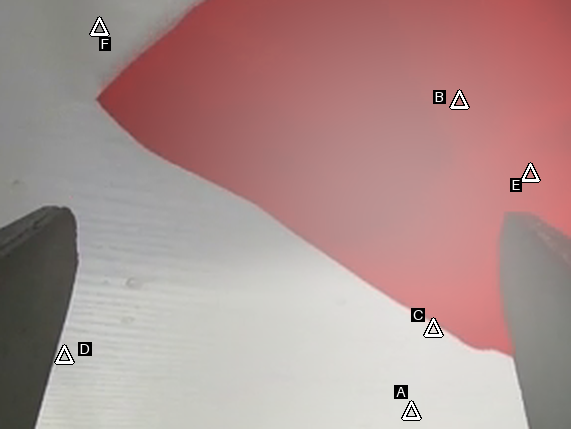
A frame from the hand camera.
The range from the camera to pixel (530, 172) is 17.6 cm.
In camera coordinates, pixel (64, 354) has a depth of 21.6 cm.
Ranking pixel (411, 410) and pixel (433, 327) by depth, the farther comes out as pixel (411, 410).
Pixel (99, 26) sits 13.8 cm from the camera.
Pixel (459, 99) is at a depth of 15.7 cm.
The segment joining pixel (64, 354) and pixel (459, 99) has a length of 12.8 cm.
